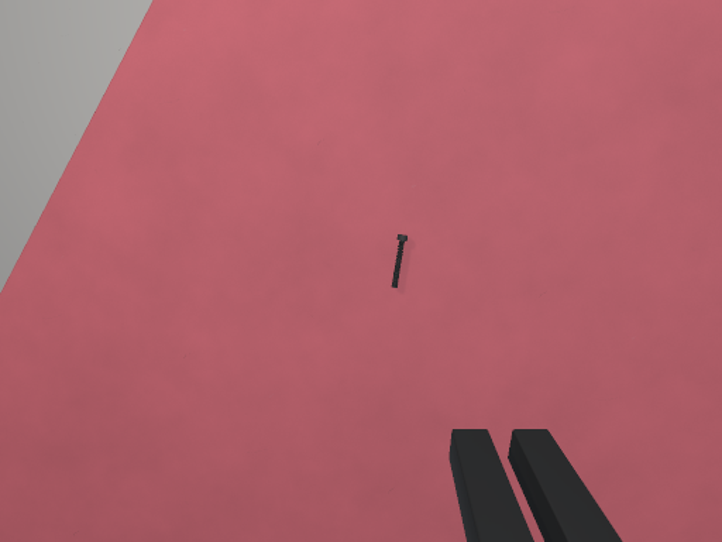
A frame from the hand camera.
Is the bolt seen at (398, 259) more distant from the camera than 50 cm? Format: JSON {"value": false}
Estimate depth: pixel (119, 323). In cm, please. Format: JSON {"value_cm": 27.8}
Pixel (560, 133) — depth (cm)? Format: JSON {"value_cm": 24.2}
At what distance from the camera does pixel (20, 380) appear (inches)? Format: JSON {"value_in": 11.4}
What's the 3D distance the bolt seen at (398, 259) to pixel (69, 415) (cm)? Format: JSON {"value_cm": 25.0}
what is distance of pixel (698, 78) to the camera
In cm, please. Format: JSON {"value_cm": 23.4}
